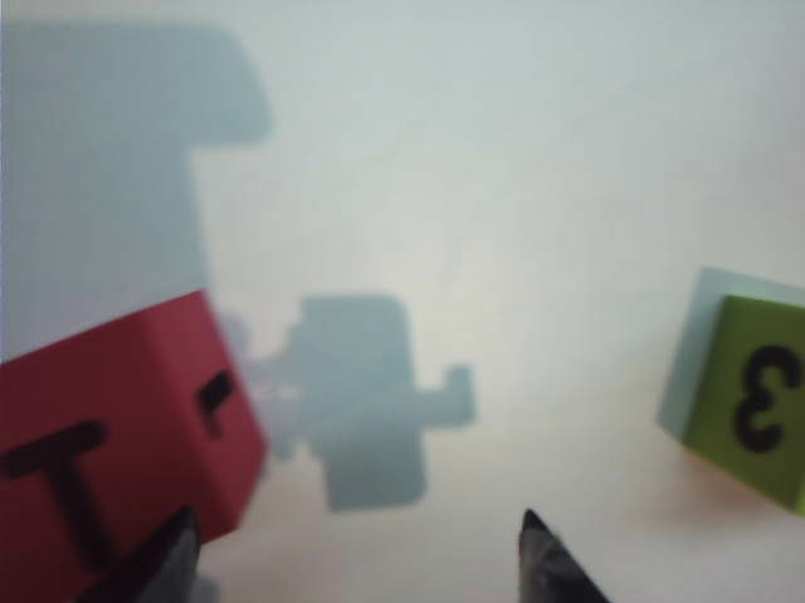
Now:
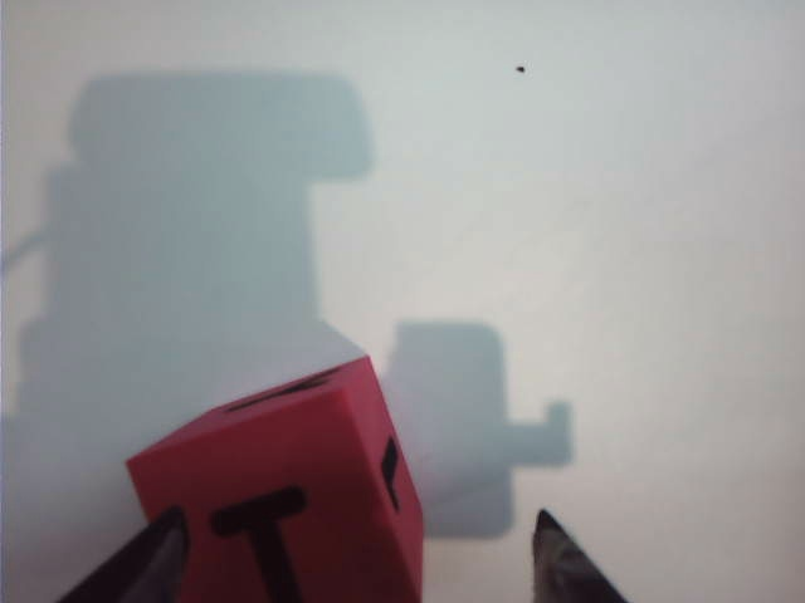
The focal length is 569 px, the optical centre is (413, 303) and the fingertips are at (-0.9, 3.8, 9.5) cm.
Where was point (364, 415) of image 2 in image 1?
[179, 346]
